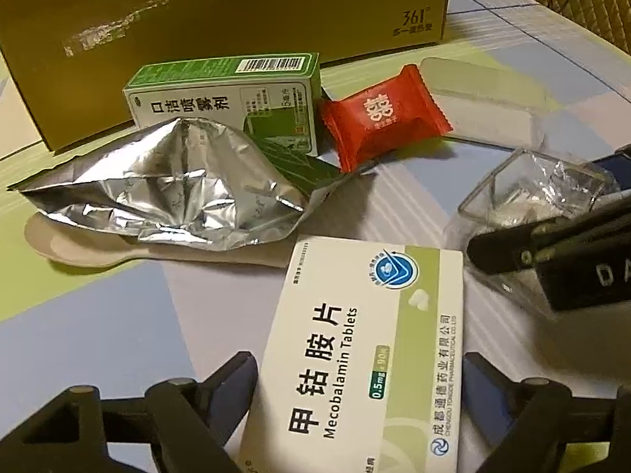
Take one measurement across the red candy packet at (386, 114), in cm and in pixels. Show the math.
True span ≈ 6.1 cm
Edges: (332, 136), (432, 97)
Span in the image = √((432 − 332)² + (136 − 97)²) = 107 px
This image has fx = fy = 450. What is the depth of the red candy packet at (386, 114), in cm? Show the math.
Depth = focal length × true span ÷ span in the image = 450 × 6.1 ÷ 107 = 25.7 cm
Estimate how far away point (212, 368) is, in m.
0.177
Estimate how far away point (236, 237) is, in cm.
19.0
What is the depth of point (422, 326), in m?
0.157
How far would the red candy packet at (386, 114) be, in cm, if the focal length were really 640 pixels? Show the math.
Depth = focal length × true span ÷ span in the image = 640 × 6.1 ÷ 107 = 36.5 cm
